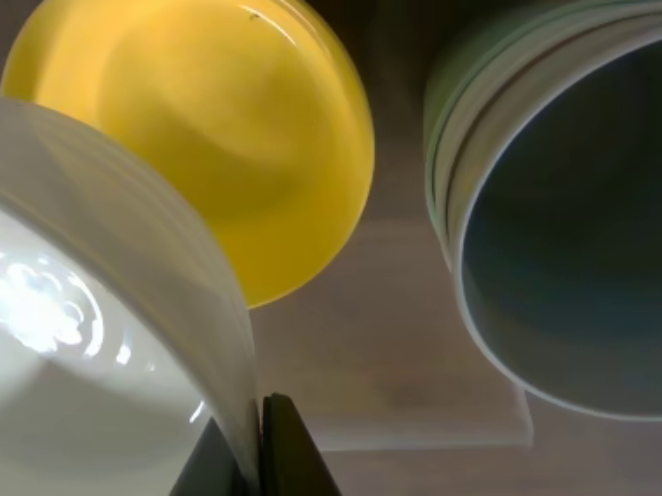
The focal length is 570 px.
camera to the grey cup at [643, 225] distance pls
I need it in mm. 173 mm
camera to the yellow bowl at [209, 105] distance pls
I need it in mm. 213 mm
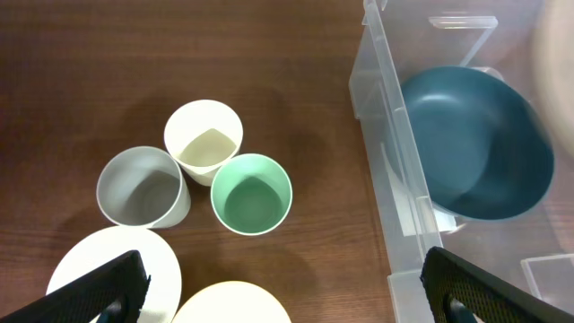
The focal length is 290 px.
camera to the pale plate at [157, 270] distance pls
I need it in mm. 299 mm
camera to pixel [23, 302] distance pls
I need it in mm. 298 mm
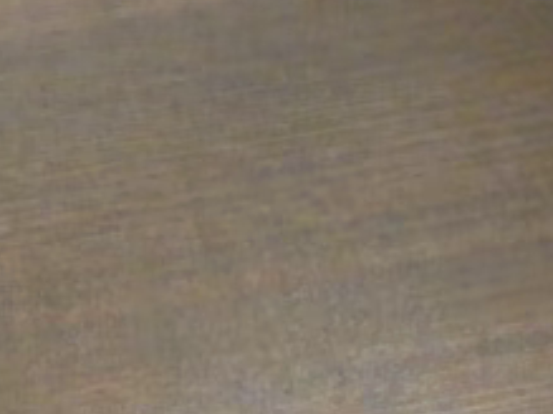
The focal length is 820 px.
camera to pixel [364, 94] distance pls
I need it in mm. 408 mm
camera to pixel [311, 319] distance pls
I need it in mm. 368 mm
